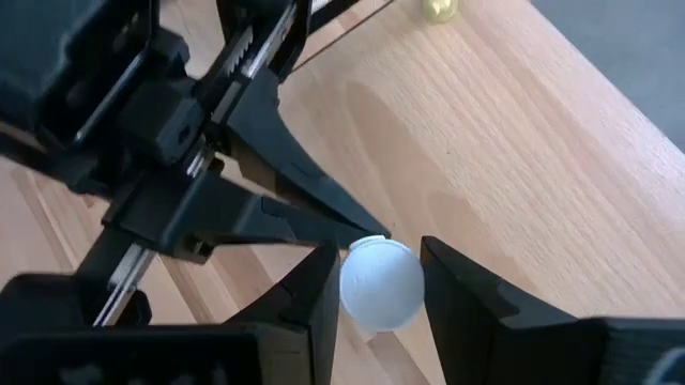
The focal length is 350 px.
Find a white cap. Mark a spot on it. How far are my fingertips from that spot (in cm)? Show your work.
Where the fingertips would meet: at (384, 252), depth ≈ 10.9 cm
White cap: at (381, 280), depth ≈ 9.6 cm
Ahead = object depth - fingertip depth = 9.6 - 10.9 = -1.3 cm
Right of the fingertips ≈ -0.2 cm
Down from the fingertips ≈ 0.6 cm
Straight-line distance = √(ahead² + right² + down²) = √((-1.3)² + (-0.2)² + 0.6²) = 1.4 cm
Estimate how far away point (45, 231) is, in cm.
38.4
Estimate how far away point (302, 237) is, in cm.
12.3
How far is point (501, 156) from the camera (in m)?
0.207
